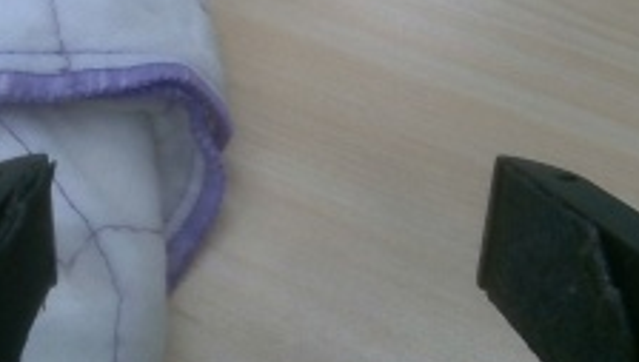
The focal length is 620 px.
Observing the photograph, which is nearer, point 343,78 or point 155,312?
point 155,312

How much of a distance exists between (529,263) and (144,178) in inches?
3.39

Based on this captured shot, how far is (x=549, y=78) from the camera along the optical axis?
0.645ft

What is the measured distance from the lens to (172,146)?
15.3 cm

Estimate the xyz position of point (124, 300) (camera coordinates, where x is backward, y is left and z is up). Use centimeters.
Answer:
(-13.3, 4.3, -2.7)

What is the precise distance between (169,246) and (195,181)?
0.059ft

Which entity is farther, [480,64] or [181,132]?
[480,64]

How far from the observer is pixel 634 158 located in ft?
0.605

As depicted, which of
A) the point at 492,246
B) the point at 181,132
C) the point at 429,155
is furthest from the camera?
the point at 429,155

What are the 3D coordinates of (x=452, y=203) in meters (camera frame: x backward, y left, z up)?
(-0.171, -0.034, -0.006)

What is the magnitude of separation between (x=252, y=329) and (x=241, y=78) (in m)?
0.076

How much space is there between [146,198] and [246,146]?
39 millimetres

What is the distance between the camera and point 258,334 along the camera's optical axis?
148mm

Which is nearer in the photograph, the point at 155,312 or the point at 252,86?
the point at 155,312

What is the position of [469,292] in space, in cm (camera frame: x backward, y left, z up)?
(-15.9, -3.5, -2.7)

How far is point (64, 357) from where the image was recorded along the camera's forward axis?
12.6 cm

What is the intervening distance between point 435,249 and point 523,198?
0.070 meters

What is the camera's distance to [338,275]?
0.158 m

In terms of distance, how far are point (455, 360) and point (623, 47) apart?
0.116 m

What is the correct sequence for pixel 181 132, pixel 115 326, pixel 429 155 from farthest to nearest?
pixel 429 155
pixel 181 132
pixel 115 326

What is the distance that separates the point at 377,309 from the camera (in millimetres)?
154

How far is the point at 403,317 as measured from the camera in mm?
154

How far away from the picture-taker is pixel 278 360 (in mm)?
145
